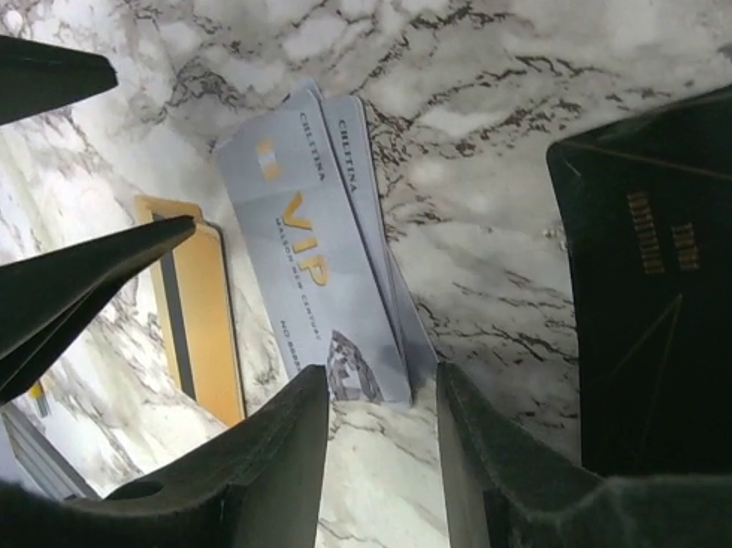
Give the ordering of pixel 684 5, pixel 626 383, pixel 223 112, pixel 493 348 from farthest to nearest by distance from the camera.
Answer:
pixel 223 112 → pixel 493 348 → pixel 626 383 → pixel 684 5

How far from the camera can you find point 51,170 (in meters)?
0.321

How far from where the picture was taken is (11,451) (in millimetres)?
694

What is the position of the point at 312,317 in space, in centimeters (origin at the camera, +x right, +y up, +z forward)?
(-1.6, -1.3, 17.8)

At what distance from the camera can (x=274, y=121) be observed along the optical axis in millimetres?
166

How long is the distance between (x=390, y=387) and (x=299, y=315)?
0.130 feet

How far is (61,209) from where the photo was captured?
12.93 inches

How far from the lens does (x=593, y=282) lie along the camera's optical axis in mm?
111

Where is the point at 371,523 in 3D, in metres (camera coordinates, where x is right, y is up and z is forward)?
(0.002, -0.085, 0.197)

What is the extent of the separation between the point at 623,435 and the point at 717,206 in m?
0.050

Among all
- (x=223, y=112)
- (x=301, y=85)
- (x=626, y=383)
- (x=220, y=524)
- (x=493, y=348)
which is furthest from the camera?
(x=223, y=112)

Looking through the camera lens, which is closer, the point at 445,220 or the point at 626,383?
the point at 626,383

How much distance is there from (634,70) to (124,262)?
0.446 ft

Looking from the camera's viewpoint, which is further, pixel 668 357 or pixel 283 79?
pixel 283 79

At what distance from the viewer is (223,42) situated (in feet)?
0.589

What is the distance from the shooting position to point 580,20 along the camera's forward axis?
10.2 centimetres

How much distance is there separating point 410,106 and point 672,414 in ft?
0.280

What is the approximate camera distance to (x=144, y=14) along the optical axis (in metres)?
0.207

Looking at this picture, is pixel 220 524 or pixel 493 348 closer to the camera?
pixel 220 524

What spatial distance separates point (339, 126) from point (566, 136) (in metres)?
0.061

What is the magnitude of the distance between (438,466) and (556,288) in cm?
7.0

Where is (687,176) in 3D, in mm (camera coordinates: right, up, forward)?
(52, 16, 92)

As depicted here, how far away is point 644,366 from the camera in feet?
0.349
